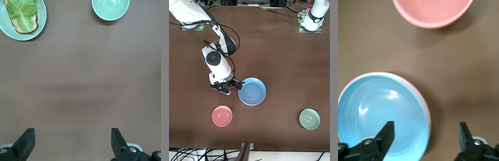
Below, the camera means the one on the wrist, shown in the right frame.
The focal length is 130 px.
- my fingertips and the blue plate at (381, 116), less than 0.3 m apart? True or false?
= true
